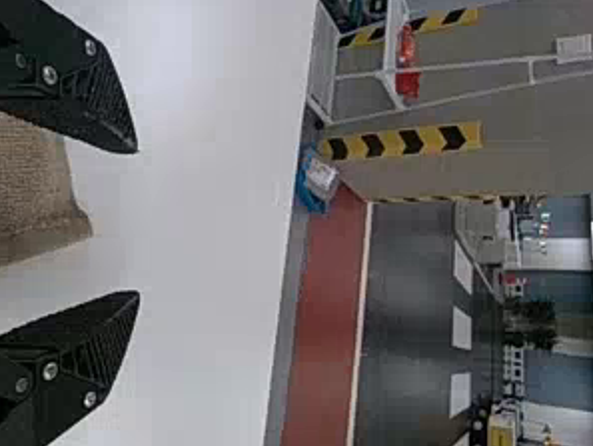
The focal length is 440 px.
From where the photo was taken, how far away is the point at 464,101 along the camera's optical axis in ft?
6.381

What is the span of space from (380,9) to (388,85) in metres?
0.800

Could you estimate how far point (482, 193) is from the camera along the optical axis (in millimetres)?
2480

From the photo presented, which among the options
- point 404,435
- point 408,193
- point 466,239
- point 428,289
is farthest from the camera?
point 466,239

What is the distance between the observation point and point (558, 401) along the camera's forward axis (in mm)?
12473

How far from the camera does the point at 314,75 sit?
212.5 centimetres

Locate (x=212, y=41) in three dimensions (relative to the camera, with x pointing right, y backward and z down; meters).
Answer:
(-0.062, -0.318, -0.134)

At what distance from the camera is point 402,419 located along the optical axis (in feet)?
12.298

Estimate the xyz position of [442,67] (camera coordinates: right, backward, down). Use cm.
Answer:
(56.6, -167.7, -60.6)

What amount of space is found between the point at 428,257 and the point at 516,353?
1029.8cm

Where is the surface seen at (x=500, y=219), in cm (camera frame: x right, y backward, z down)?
(349.6, -743.6, -7.0)

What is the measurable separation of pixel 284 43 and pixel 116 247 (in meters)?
0.263

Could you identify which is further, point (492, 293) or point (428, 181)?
point (492, 293)

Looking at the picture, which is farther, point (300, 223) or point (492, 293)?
point (492, 293)

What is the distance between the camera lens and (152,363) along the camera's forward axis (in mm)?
261

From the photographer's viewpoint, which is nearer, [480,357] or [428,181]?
[428,181]

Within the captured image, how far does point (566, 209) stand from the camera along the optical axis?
13.073m

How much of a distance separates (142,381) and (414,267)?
13.531 feet

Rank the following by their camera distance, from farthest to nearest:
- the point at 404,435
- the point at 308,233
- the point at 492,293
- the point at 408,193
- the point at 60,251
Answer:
1. the point at 492,293
2. the point at 404,435
3. the point at 408,193
4. the point at 308,233
5. the point at 60,251

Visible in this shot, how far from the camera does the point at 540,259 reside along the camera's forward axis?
13.355 m

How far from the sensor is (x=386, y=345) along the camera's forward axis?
3.355m

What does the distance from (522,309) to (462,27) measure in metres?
13.273

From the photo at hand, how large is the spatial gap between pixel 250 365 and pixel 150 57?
0.779 feet
